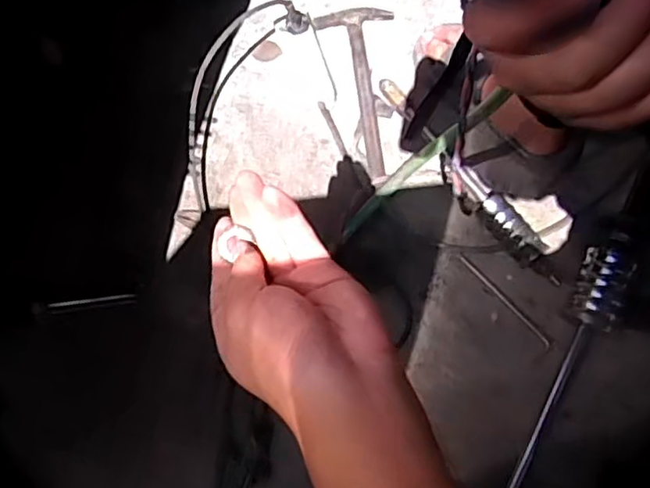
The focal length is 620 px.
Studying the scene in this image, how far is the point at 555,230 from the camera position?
2.851 ft

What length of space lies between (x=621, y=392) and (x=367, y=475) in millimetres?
654

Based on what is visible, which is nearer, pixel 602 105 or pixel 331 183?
pixel 602 105

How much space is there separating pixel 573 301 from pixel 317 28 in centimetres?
55.0

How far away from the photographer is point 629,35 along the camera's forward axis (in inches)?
9.77

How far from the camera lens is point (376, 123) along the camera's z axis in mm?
904

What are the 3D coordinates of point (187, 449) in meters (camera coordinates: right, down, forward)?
(-0.190, 0.283, 0.859)

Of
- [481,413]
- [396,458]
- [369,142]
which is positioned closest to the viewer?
[396,458]

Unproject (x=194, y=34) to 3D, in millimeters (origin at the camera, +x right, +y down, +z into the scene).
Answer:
(-215, -344, 1025)

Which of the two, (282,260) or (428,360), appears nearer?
(282,260)

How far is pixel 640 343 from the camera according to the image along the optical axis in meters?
0.817

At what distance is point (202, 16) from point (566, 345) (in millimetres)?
750

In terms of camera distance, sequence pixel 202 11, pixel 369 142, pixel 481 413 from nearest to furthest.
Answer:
1. pixel 481 413
2. pixel 369 142
3. pixel 202 11

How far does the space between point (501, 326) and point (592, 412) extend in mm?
158

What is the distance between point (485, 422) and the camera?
2.696 ft

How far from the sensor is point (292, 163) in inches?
36.56

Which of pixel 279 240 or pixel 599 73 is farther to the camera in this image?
pixel 279 240

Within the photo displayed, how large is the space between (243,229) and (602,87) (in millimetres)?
209

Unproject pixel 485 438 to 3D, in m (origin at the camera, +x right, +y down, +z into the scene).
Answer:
(0.210, 0.254, 0.815)

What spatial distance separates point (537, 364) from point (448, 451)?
0.166 meters

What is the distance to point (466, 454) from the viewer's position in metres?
0.808

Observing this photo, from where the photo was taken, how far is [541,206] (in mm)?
877

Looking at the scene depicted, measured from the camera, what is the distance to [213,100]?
965 millimetres
